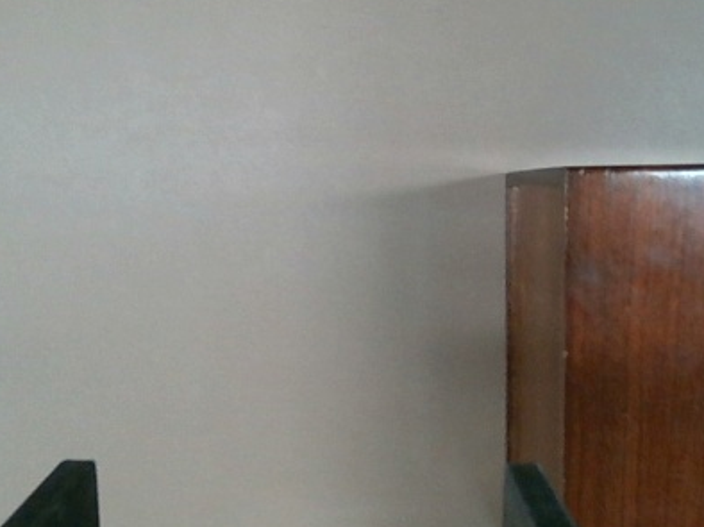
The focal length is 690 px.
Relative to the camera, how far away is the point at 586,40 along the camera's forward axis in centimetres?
60.6

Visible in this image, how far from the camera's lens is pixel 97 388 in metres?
0.664

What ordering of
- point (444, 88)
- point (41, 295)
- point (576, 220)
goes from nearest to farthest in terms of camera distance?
point (576, 220) < point (444, 88) < point (41, 295)

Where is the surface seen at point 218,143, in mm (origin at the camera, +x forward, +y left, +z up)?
(634, 123, 110)

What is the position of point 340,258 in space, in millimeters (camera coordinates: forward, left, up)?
(639, 11, 5)

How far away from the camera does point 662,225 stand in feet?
1.351

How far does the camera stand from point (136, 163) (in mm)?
640

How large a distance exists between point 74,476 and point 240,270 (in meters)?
0.503

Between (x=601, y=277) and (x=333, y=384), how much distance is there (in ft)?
1.004

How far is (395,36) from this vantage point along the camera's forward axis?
0.615 meters

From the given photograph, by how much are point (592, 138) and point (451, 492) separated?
0.349 m

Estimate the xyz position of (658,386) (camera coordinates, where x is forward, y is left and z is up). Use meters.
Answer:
(0.422, -0.185, -0.074)

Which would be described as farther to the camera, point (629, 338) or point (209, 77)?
point (209, 77)

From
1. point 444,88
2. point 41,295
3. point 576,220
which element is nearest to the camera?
point 576,220

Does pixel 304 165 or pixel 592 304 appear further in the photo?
pixel 304 165

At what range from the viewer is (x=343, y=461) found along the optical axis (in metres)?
0.658

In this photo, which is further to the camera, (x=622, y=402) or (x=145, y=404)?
(x=145, y=404)

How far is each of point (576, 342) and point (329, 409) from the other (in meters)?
0.294

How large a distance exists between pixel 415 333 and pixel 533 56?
0.270 metres

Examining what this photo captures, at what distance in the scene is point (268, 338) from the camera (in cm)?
65.0

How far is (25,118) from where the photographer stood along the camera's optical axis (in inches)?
25.21

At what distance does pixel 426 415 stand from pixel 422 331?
0.079 meters

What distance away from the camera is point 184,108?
63.2 cm
